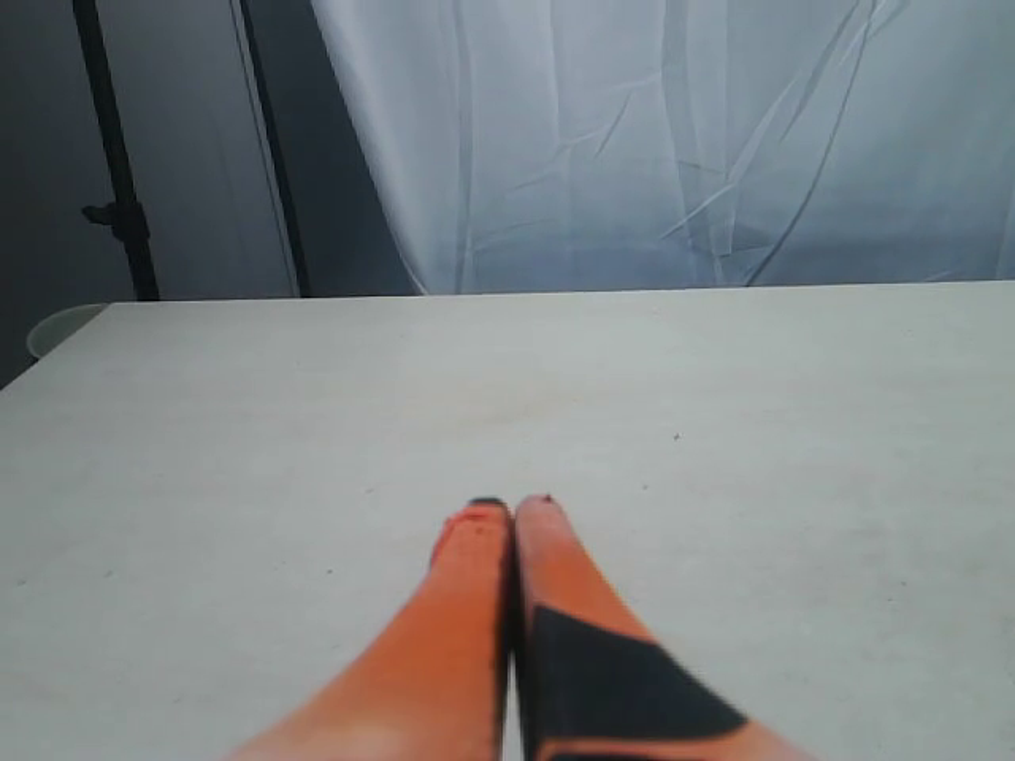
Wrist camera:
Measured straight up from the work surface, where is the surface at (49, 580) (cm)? roughly 0.0 cm
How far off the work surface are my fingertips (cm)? roughly 19.7 cm
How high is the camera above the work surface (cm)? roughly 28.0 cm
